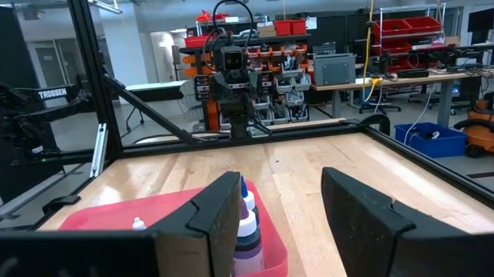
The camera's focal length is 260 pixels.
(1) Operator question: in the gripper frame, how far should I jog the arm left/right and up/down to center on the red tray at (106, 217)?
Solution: 219 millimetres left / 182 millimetres down
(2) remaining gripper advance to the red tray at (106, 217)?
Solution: roughly 198 millimetres
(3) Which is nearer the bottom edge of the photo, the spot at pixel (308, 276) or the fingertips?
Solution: the spot at pixel (308, 276)
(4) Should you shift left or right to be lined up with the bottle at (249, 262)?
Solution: left
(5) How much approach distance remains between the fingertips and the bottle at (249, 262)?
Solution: roughly 97 millimetres
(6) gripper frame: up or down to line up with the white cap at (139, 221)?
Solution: down
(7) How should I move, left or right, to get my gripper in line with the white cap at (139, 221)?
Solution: left
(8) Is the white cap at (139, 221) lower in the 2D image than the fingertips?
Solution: yes
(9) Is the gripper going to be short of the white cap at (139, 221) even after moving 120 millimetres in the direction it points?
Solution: yes
